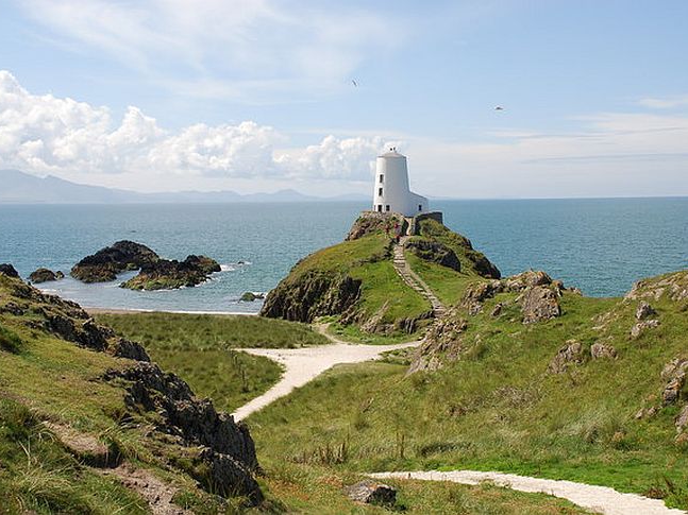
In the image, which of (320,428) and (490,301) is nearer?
(320,428)

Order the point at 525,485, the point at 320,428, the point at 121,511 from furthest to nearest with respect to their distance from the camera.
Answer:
1. the point at 320,428
2. the point at 525,485
3. the point at 121,511

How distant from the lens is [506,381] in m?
27.8

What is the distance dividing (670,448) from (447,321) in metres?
19.0

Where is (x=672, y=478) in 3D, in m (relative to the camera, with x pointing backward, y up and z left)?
(-17.04, -5.95, -8.84)

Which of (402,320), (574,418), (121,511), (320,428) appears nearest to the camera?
(121,511)

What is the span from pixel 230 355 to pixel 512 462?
29.5m

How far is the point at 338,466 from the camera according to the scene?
23.0 meters

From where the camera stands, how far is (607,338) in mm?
26740

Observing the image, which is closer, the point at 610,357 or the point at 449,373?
the point at 610,357

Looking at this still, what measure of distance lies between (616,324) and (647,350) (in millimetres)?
2894

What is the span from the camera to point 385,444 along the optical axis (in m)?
25.3

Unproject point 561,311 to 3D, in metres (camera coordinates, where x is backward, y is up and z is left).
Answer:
(-32.12, -2.75, -11.03)

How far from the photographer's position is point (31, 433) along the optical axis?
10.1 metres

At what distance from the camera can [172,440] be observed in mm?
13093

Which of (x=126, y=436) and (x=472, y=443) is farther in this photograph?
(x=472, y=443)

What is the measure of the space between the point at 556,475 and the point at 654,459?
294 centimetres

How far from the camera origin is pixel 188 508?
10319mm

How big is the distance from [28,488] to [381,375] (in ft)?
104

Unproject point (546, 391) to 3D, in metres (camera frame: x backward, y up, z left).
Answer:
(-25.71, -5.43, -8.18)

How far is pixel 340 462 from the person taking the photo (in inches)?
933

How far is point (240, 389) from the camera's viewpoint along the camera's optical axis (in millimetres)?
38597

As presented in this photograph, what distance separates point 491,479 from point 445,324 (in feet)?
61.5
